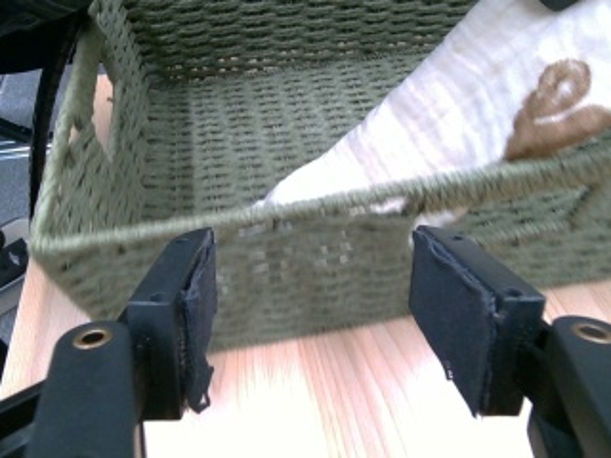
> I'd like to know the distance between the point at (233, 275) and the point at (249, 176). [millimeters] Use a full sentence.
As the crow flies, the point at (233, 275) to the point at (249, 176) is 145 millimetres.
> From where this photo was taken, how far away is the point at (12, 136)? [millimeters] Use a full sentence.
The picture puts the point at (12, 136) at a depth of 1178 millimetres.
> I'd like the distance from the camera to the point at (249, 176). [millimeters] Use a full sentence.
The distance from the camera to the point at (249, 176) is 312 millimetres.
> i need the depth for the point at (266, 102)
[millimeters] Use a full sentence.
From the lens, the point at (266, 102) is about 361 millimetres away.
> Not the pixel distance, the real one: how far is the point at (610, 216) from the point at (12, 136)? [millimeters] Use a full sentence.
Between the point at (610, 216) and the point at (12, 136), the distance is 1435 millimetres.
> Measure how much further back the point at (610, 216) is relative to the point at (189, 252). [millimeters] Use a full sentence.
Behind the point at (189, 252), at a greater camera distance, sits the point at (610, 216), by 120 millimetres.
